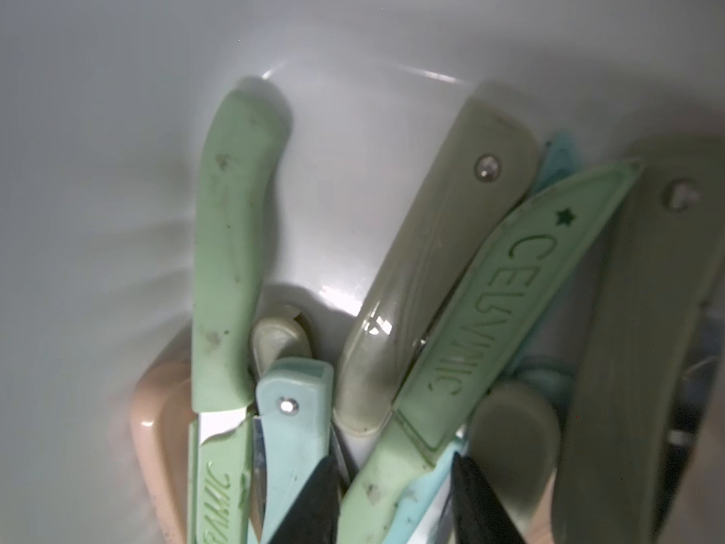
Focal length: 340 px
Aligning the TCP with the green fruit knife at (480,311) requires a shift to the right.
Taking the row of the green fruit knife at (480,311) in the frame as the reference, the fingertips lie below it.
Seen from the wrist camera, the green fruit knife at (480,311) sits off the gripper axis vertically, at 4.8 centimeters up.
